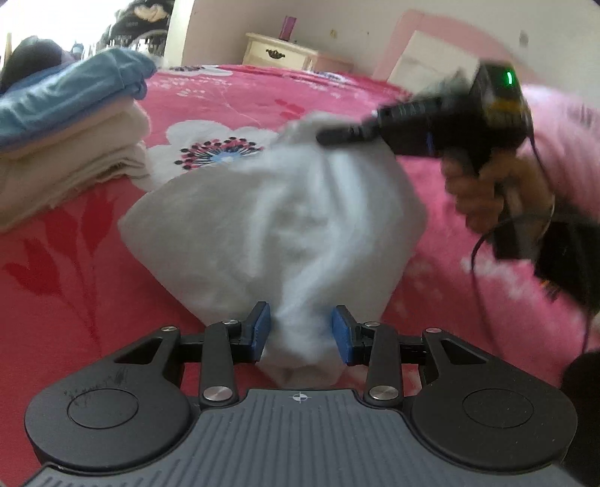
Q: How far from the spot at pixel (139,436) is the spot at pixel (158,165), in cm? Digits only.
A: 30
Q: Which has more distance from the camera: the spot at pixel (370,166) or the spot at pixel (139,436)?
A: spot at pixel (370,166)
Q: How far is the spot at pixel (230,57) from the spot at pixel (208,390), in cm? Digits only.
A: 179
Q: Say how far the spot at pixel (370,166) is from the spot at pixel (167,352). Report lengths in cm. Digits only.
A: 19
